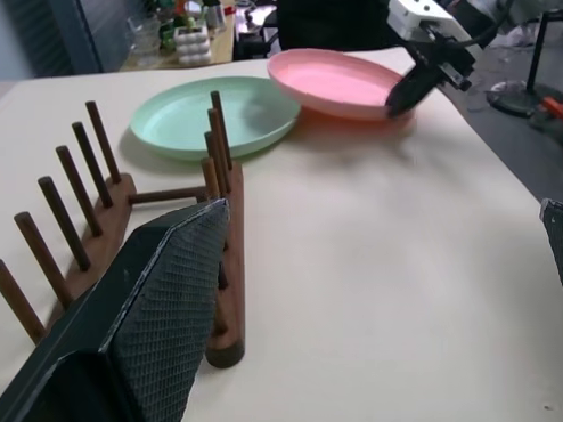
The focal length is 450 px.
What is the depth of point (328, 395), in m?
0.25
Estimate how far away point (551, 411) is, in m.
0.24
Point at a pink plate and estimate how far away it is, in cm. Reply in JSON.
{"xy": [339, 84], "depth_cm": 59.9}
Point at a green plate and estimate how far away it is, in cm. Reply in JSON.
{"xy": [169, 122], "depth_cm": 53.5}
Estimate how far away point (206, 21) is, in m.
1.33
